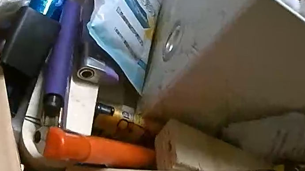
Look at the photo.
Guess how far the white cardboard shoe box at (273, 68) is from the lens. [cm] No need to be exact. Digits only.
11
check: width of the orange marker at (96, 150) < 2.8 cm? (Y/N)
Y
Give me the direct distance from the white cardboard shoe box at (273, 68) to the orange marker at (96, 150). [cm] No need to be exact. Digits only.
8
